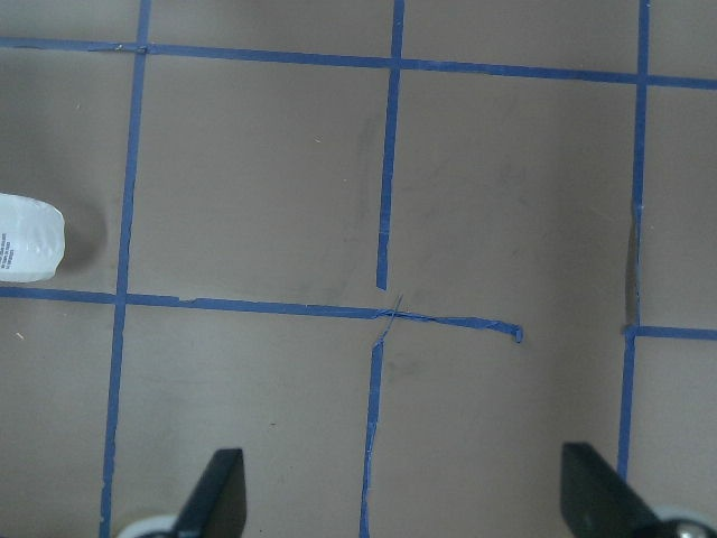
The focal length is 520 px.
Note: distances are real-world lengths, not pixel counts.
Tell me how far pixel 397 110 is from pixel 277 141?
0.384ft

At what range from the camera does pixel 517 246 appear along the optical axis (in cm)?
48.9

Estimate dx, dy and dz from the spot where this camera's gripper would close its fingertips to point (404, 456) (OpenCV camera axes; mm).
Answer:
(30, 115, 324)

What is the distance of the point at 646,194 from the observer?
490mm

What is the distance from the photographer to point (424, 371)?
48.6 centimetres

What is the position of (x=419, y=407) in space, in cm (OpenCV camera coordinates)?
(5.6, 12.7, 48.5)

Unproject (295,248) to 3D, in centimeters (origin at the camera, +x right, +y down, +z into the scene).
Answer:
(-6.1, -2.2, 48.9)

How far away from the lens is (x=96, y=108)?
49.2cm

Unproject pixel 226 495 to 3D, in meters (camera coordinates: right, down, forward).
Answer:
(-0.033, 0.055, 0.127)

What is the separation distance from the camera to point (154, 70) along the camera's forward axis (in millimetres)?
493

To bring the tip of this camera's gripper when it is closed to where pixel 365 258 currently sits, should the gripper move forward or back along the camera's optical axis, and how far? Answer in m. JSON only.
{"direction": "forward", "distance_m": 0.328}

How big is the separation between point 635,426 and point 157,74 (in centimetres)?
55.9

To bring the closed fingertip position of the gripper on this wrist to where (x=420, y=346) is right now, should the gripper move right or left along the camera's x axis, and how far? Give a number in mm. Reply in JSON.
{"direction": "right", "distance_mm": 45}

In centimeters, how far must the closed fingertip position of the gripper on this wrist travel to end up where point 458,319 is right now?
33.7

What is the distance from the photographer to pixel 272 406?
48.5 cm

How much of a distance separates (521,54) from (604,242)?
0.195m

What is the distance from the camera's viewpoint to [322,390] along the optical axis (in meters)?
0.486

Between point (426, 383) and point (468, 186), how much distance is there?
0.189m

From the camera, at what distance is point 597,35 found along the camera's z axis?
19.42 inches

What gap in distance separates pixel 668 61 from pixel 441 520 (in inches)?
19.03

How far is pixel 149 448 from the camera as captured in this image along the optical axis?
1.587 ft

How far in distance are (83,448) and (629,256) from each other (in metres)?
0.542
